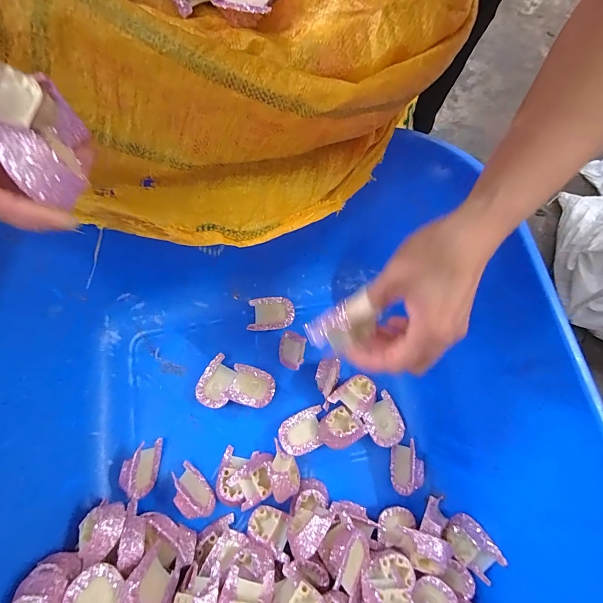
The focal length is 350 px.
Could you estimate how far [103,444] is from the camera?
1.228ft

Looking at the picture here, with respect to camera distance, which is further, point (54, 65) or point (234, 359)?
point (234, 359)

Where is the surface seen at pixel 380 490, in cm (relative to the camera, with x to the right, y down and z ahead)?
(8.6, 20.7, 38.2)

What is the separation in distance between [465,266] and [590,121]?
0.349 feet

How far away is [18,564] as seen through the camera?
28.9cm

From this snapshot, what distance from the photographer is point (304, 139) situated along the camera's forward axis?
0.875ft

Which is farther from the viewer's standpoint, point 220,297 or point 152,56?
point 220,297

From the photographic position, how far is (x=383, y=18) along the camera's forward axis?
23.3 centimetres

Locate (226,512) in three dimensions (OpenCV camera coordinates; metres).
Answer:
(-0.079, 0.224, 0.370)

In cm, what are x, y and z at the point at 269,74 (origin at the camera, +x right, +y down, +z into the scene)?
(-2.0, -14.5, 22.3)

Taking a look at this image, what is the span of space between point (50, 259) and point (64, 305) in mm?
54

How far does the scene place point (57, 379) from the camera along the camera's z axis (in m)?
0.36

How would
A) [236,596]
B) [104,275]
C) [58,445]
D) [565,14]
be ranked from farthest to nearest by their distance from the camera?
1. [565,14]
2. [104,275]
3. [58,445]
4. [236,596]

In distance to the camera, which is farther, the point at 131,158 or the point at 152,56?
the point at 131,158

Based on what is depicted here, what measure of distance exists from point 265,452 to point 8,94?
36.2 cm

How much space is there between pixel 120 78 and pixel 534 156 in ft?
0.88

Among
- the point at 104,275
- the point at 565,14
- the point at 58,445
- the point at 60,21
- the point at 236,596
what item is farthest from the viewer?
the point at 565,14

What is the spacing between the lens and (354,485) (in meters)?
0.39

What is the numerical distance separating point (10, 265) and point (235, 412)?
0.27 m

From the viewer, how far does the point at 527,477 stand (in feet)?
1.02

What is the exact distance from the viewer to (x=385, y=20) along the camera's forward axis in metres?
0.23

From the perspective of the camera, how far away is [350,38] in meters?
0.24

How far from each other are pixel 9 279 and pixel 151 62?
9.55 inches
